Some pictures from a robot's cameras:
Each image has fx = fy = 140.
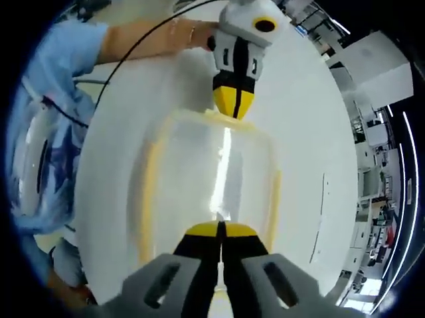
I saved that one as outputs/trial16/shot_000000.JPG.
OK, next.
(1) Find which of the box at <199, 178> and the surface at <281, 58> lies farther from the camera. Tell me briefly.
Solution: The surface at <281, 58> sits farther back.
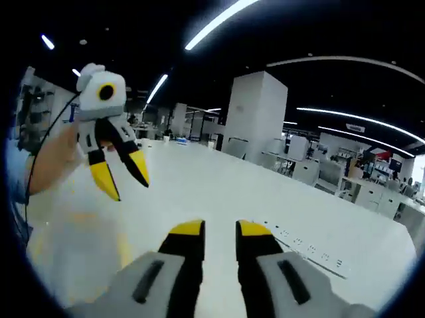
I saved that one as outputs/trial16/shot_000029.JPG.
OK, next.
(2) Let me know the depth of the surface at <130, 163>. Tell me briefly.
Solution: The camera is 15.2 cm from the surface at <130, 163>.
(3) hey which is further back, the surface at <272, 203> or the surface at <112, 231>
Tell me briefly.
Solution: The surface at <272, 203>.
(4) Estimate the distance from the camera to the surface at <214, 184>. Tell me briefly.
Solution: About 56.5 cm.
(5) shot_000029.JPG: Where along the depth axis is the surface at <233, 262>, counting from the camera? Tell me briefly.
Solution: About 19.6 cm.
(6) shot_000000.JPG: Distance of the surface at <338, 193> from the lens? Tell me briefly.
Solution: About 38.8 cm from the camera.
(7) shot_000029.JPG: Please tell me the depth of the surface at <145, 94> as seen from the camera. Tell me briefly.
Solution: Somewhere near 531.7 cm.
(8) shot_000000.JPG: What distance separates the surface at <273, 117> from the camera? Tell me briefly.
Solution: Close to 28.5 cm.
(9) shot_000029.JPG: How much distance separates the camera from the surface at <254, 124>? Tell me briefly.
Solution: 281.3 cm, roughly.
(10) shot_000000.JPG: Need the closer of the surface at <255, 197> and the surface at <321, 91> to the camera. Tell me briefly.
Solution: The surface at <255, 197> is nearer the lens.
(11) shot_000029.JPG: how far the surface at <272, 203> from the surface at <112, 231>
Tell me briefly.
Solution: It's about 48.1 cm.
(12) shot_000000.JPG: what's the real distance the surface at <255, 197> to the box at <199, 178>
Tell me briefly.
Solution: They're about 10.3 cm apart.
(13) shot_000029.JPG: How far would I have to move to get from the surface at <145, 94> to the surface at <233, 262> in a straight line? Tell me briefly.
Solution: approx 703.5 cm
